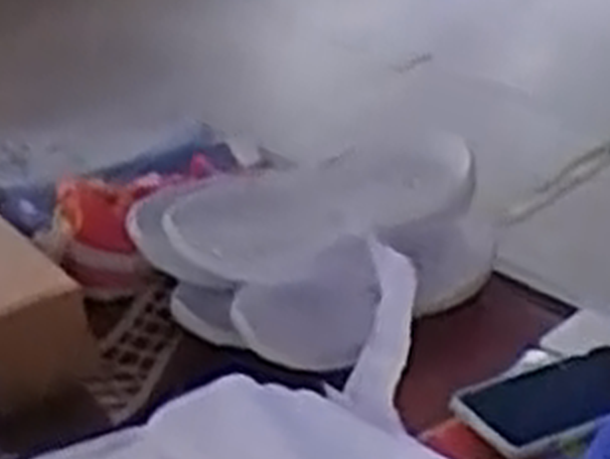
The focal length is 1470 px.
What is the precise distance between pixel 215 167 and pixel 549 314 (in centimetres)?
33.3

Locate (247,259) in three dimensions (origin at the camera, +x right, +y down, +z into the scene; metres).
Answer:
(-0.046, 0.024, 1.189)

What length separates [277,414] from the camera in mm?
1038

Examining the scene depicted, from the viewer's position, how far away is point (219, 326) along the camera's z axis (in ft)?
3.810

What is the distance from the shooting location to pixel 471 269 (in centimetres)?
125.0

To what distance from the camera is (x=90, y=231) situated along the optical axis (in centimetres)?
125.6

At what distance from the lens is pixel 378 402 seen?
3.461 feet

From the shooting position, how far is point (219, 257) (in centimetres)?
117.6

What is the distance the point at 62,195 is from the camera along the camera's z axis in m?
1.268

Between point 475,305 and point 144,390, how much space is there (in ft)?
0.940

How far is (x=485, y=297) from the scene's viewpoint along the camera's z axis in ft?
4.073

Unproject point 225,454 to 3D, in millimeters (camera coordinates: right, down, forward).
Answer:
(-54, 153, 1001)

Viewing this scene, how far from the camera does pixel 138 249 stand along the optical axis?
121.8 cm

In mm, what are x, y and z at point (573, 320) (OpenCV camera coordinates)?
(216, 73, 1178)
